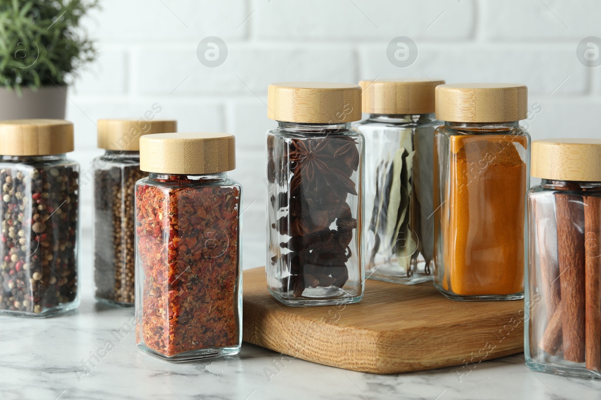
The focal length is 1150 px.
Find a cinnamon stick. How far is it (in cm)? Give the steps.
Pixel: (592, 282)
Edge pixels: (592, 196), (592, 369)
Span in the image = 369 - 196 = 173 px
Physical span ≈ 7.7 cm
Distance from the camera = focal length · physical span / span in the image = 1150 · 7.7 / 173 = 51.2 cm
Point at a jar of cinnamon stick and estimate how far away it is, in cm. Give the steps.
Pixel: (583, 259)
Edge pixels: (581, 375), (583, 138)
Span in the image = √((583 - 581)² + (375 - 138)²) = 237 px
Physical span ≈ 10.6 cm
Distance from the camera = focal length · physical span / span in the image = 1150 · 10.6 / 237 = 51.4 cm
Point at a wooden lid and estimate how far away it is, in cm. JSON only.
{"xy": [583, 159], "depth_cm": 50.8}
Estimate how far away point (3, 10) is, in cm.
76.5
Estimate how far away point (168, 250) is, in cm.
53.0
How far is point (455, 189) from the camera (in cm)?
57.6
